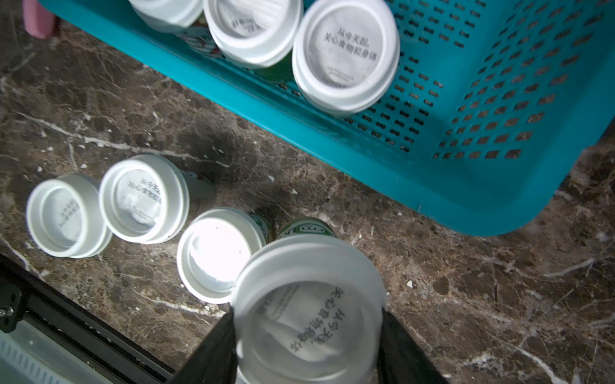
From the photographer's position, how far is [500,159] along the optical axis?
0.128 meters

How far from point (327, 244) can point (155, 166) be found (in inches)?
6.20

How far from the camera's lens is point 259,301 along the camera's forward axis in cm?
8.9

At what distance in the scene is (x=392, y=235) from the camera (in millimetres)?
221

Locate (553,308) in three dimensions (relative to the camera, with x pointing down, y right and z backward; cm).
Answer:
(9.7, 23.5, -20.2)

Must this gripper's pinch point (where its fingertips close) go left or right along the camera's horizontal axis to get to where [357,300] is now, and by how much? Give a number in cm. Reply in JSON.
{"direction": "right", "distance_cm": 2.2}

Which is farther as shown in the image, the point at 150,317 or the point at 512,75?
the point at 150,317

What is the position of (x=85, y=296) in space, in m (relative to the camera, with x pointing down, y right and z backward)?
(0.122, -0.289, -0.284)

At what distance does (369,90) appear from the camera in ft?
0.463

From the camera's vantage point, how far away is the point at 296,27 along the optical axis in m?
0.151

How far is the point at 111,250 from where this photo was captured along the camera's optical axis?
0.273 meters

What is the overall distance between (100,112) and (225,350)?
0.324 metres

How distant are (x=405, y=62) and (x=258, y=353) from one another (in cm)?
24.5

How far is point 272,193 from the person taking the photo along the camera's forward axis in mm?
237

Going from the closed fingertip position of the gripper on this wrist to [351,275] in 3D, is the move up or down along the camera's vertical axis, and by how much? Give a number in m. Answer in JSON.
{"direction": "up", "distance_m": 0.021}

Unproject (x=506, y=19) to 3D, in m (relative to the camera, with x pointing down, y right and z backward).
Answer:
(-0.141, 0.171, -0.182)

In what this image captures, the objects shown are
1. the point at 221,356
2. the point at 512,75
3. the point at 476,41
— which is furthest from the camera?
the point at 476,41

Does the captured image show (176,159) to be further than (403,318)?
Yes

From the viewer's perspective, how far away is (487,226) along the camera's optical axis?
0.361ft

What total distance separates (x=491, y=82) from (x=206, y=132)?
268 millimetres

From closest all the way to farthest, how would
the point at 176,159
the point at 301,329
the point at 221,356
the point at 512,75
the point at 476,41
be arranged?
the point at 221,356 < the point at 301,329 < the point at 512,75 < the point at 476,41 < the point at 176,159

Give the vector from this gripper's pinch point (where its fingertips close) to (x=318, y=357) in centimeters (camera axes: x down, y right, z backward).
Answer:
(1.8, 0.6, -0.4)

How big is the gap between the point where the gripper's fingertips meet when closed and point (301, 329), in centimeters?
0.7

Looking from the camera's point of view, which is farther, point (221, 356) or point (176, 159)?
point (176, 159)

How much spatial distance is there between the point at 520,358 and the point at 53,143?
57.8 cm

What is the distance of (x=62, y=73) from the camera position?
26.8 cm

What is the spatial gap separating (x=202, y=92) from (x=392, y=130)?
6.77 inches
